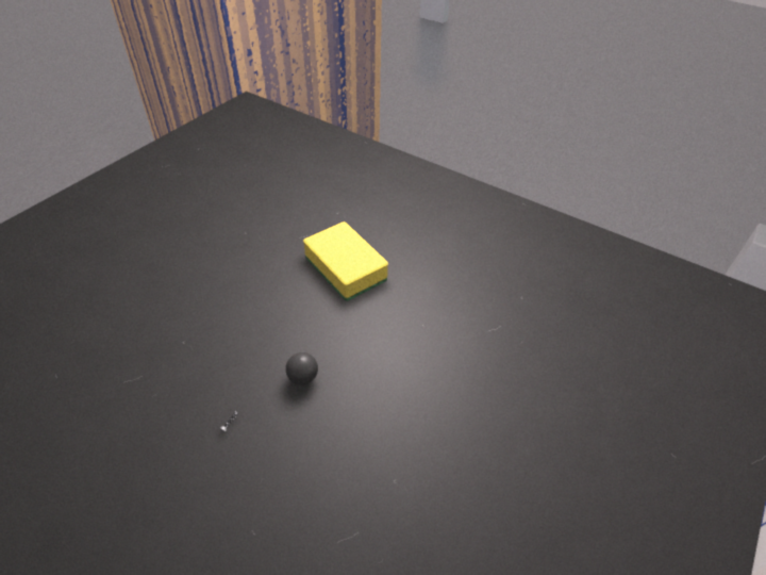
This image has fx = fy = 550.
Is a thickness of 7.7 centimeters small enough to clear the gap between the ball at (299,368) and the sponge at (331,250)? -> yep
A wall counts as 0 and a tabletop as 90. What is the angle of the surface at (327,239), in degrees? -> 90 deg
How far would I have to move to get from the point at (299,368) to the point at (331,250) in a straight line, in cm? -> 20.5 centimeters
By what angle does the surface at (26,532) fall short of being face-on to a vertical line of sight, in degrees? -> 0 deg
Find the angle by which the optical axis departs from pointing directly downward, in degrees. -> 44 deg
